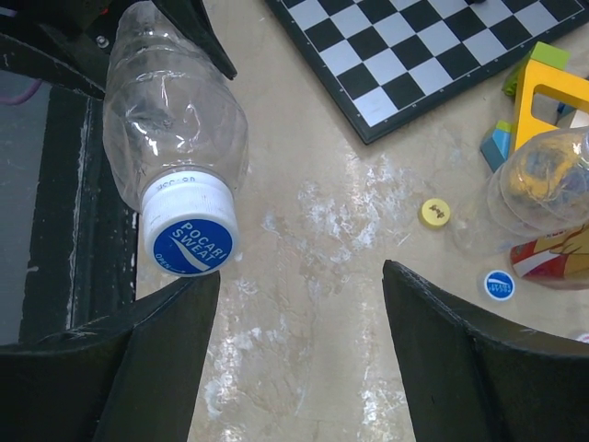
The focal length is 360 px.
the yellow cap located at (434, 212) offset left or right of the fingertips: 135 mm right
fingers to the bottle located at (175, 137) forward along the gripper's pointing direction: 21 mm
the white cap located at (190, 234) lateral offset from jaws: 32 mm left
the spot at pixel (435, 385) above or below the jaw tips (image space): below
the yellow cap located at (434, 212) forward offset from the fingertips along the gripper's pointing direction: 162 mm
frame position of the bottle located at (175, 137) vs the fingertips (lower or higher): higher
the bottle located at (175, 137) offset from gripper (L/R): 42 mm left
